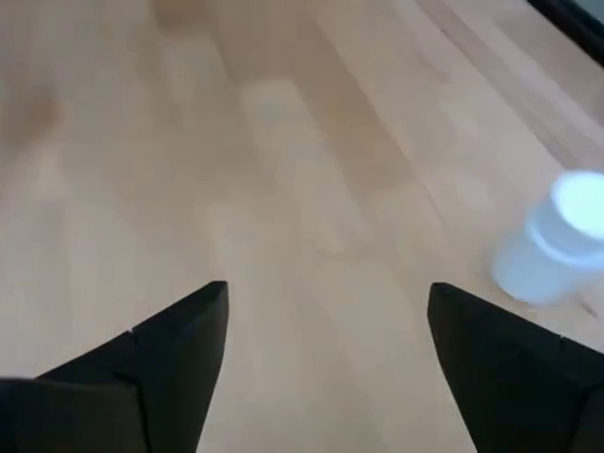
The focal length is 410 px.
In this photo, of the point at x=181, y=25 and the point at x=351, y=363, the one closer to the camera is the point at x=351, y=363.
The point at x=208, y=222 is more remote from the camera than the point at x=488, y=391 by 19 cm.
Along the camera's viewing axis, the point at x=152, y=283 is 25 cm out.
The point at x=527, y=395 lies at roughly 7 cm from the camera.
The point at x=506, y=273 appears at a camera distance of 25 cm.
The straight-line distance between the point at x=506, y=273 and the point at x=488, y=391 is 19 cm.
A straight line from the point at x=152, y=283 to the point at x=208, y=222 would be 5 cm long.
